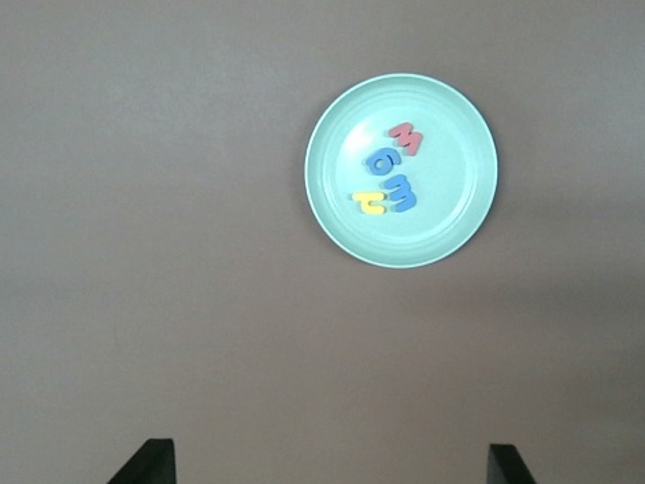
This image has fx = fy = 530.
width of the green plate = 20.1cm
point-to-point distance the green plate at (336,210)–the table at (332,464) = 31.3cm
